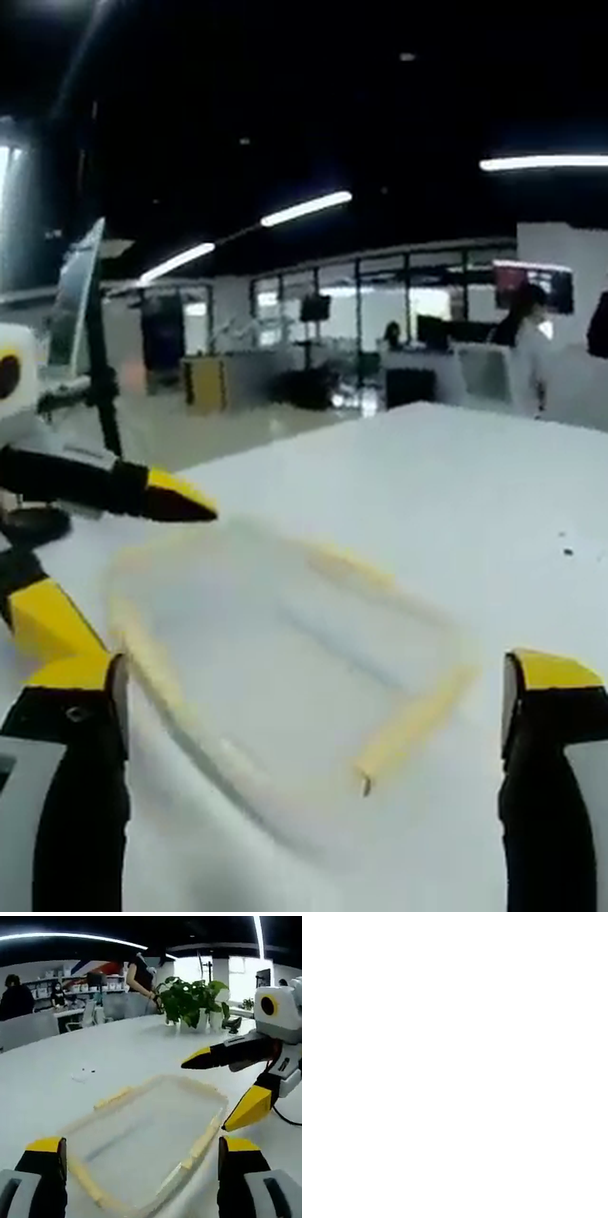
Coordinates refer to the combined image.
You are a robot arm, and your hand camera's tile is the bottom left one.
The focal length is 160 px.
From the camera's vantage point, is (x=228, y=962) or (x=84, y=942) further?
(x=228, y=962)

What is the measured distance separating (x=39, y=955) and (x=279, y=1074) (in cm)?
587.4

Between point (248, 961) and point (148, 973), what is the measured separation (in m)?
5.155

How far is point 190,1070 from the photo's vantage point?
410 millimetres

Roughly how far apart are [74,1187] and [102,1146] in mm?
74

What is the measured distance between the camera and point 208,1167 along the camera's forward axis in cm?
16.6

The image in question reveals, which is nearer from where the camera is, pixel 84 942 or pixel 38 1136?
pixel 38 1136

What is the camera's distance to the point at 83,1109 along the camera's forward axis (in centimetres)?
27.0

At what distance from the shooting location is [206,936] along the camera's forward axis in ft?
11.732

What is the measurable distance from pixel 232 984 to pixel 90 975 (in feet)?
15.262

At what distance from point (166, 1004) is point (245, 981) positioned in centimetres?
562.0

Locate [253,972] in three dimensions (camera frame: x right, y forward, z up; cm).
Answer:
(358.8, 418.1, 324.1)

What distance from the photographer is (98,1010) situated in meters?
2.807

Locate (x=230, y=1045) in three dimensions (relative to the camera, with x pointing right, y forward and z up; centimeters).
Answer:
(11.3, 21.3, 3.0)

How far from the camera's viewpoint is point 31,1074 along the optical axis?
391 mm

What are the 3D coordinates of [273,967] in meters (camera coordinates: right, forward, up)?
(4.218, 3.622, 3.357)

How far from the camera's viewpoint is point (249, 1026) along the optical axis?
3.476ft

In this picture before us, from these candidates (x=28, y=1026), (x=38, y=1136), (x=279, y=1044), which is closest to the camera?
(x=279, y=1044)

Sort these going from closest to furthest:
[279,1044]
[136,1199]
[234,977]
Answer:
[136,1199] → [279,1044] → [234,977]

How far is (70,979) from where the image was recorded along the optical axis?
14.583 feet

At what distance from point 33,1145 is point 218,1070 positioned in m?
0.420

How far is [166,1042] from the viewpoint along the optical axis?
0.637 m

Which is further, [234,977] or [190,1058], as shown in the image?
[234,977]
